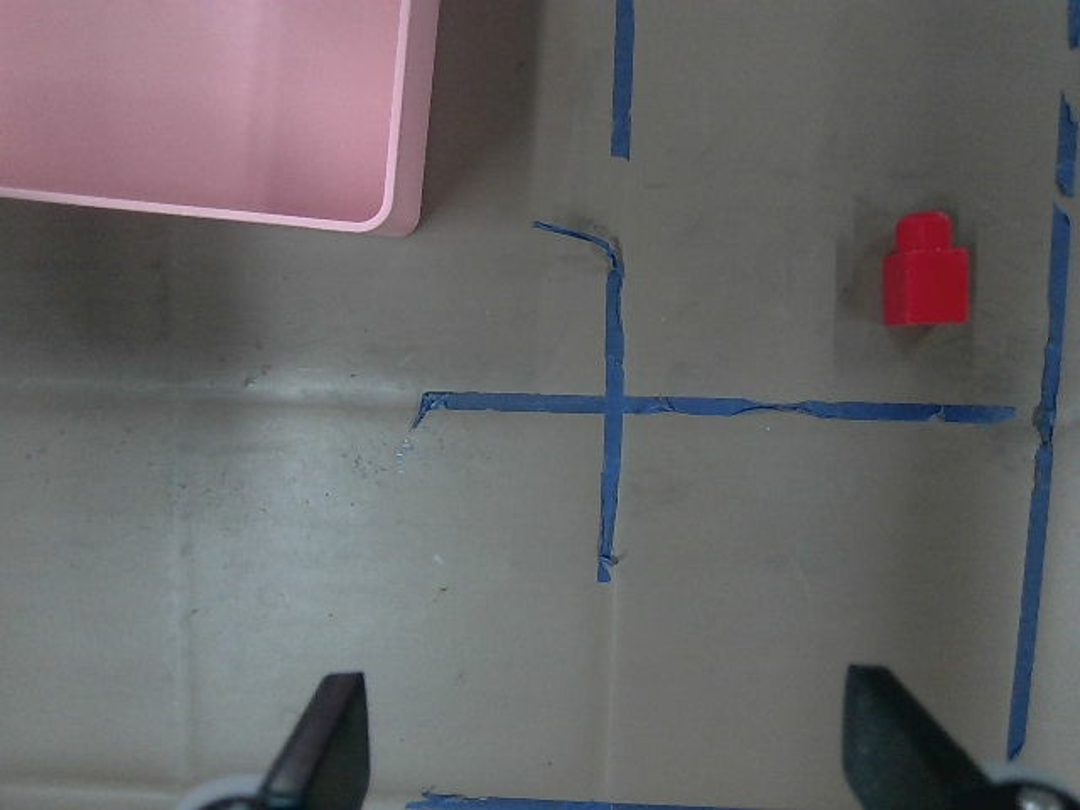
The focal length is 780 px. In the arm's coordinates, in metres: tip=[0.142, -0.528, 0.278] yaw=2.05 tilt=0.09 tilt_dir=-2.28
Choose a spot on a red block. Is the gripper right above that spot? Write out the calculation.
Red block: at (928, 277)
Where the gripper would land: (584, 493)
Gap right in the picture: about 0.175 m
Gap up in the picture: about 0.112 m
Picture right, in the arm's axes = (cos(yaw), sin(yaw)) = (cos(2.05), sin(2.05)) = (-0.461, 0.887)
Picture up, in the arm's axes = (-sin(yaw), cos(yaw)) = (-0.887, -0.461)
Move = gap right * picture right + gap up * picture up = 0.175 * (-0.461, 0.887) + 0.112 * (-0.887, -0.461) = (-0.180, 0.104) m
New position = tip + move = (0.142, -0.528) + (-0.180, 0.104) = (-0.038, -0.424) m
Distance to move = sqrt((-0.180)^2 + 0.104^2) = 0.208 m
Lined up (within 0.02 m)? 0.208 >= 0.02, so no
